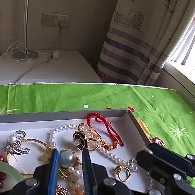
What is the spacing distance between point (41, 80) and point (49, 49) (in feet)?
1.34

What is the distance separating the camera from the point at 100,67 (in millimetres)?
792

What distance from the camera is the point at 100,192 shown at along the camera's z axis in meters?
0.07

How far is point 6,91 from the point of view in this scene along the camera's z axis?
0.26 metres

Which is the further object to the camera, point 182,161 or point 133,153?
point 133,153

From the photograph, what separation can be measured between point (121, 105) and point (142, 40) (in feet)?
1.67

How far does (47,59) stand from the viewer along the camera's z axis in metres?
0.77

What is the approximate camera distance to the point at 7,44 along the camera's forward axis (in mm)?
753

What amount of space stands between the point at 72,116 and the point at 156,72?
46.0 cm

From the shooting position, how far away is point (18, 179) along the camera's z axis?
0.12 meters

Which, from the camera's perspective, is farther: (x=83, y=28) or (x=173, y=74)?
(x=83, y=28)

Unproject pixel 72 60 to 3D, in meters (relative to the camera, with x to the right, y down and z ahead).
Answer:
(-0.141, -0.215, 0.830)

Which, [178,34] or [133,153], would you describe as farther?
[178,34]

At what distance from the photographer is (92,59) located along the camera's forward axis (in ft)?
3.51

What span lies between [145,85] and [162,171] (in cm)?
54.1

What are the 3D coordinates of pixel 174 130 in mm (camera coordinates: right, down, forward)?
(183, 70, 310)

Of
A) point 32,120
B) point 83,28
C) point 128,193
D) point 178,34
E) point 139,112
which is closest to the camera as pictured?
point 128,193

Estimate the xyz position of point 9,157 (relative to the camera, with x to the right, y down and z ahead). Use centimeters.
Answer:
(-11.2, 7.7, 15.7)

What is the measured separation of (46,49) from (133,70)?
55.4 centimetres

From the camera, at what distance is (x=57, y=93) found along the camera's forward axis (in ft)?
0.99

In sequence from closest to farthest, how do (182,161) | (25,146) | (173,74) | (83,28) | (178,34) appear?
(182,161), (25,146), (178,34), (173,74), (83,28)

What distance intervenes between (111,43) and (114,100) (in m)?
0.49

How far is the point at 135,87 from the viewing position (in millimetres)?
420
